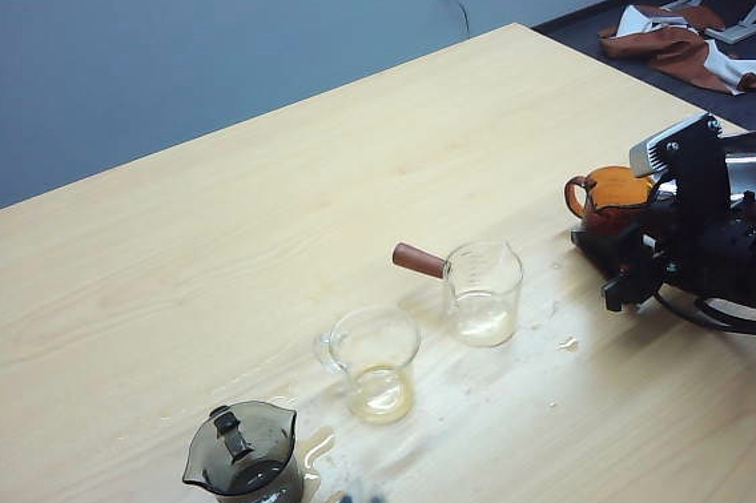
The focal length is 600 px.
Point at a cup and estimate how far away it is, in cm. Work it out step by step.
Location: (372, 345)
Opposite edges: (346, 383), (420, 337)
Size in the image = sqrt((420 - 346)^2 + (383 - 337)^2) = 87 px
Actual size ≈ 6.8 cm
Depth = focal length * actual size / size in the image = 600 * 6.8 / 87 = 46.9 cm
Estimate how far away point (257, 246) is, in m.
0.56
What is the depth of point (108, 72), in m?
1.65
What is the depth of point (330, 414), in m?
0.43
